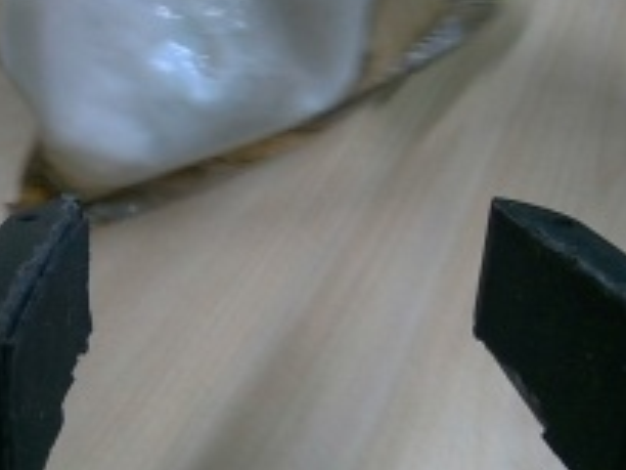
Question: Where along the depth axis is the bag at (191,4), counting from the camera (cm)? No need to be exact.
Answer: 16 cm

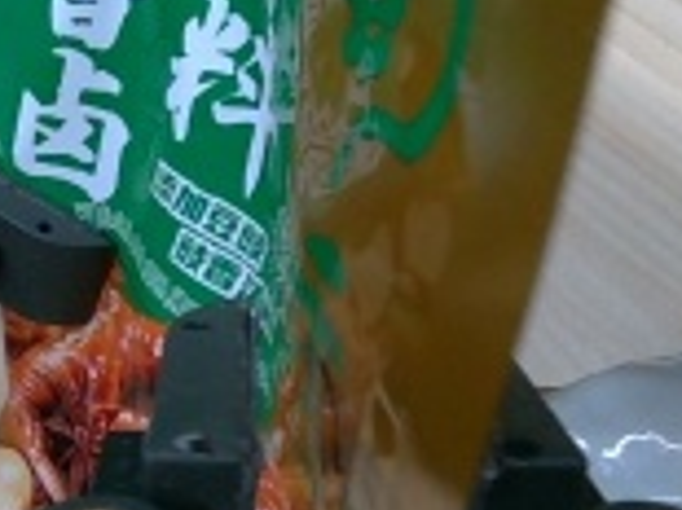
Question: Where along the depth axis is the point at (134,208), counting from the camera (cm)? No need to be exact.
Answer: 17 cm

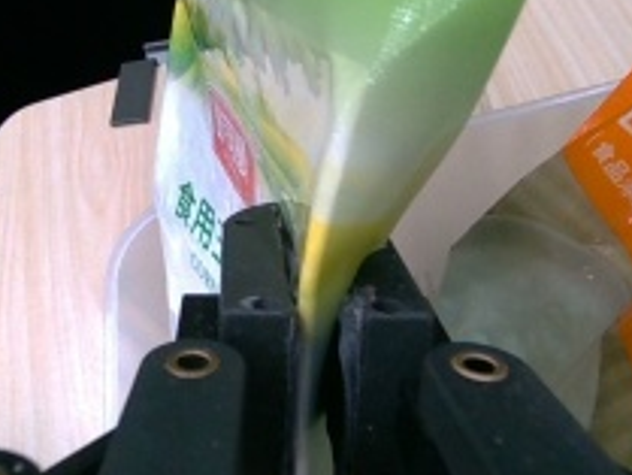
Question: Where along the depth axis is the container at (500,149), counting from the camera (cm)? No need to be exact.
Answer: 20 cm

